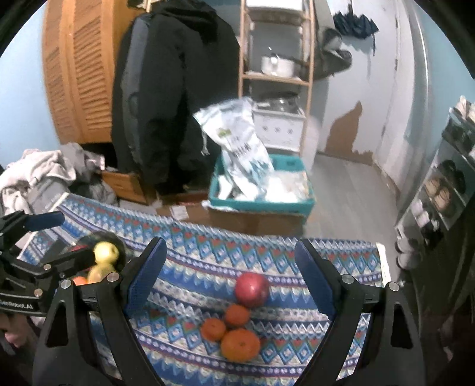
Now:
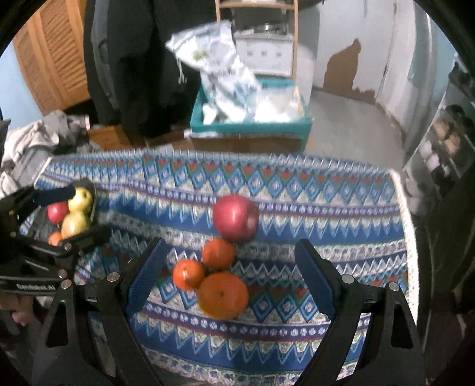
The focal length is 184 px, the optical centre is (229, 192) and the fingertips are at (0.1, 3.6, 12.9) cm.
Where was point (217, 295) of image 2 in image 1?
[238, 345]
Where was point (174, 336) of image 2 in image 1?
[198, 375]
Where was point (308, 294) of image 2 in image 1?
[303, 344]
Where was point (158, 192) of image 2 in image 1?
[184, 261]
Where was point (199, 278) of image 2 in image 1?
[221, 333]
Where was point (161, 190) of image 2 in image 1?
[187, 259]
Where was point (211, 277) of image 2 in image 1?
[231, 332]
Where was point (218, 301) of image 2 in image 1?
[238, 350]
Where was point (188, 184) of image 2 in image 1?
[211, 257]
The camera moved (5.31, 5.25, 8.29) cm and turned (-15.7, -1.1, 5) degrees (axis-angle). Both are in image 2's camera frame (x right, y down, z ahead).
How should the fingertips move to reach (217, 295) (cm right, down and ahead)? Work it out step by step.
Match in image 1: (238, 345)
Lens distortion: too large to triangulate
Estimated depth ≈ 19.4 cm
Right of the camera ≈ -1.4 cm
Down from the camera ≈ 12.3 cm
From the fingertips = (right, down, depth) - fingertips = (-1.4, 12.3, 19.4) - (0.1, 3.6, 12.9) = (-1.5, 8.7, 6.5) cm
Between the fingers? no
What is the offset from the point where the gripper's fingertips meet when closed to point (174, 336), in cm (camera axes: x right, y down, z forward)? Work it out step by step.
Match in image 1: (198, 375)
Lens distortion: too large to triangulate
Estimated depth ≈ 19.3 cm
Right of the camera ≈ -7.9 cm
Down from the camera ≈ 20.7 cm
From the fingertips = (right, down, depth) - fingertips = (-7.9, 20.7, 19.3) - (0.1, 3.6, 12.9) = (-8.0, 17.1, 6.4) cm
Between the fingers? no
